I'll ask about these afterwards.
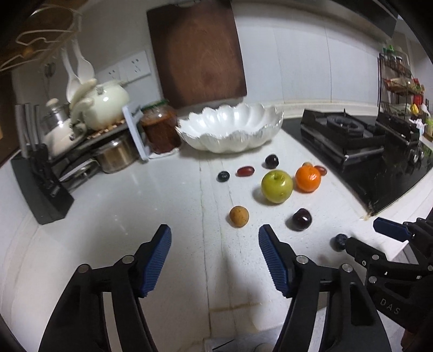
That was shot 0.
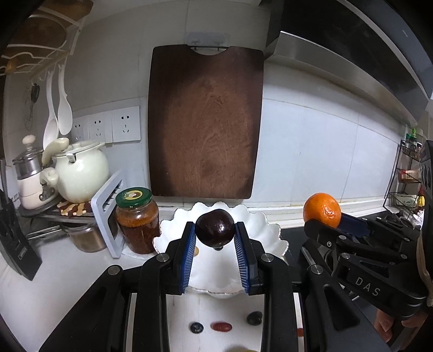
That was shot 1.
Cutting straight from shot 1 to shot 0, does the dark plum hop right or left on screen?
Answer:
Right
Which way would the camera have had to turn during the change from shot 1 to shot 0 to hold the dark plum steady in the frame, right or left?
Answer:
Right
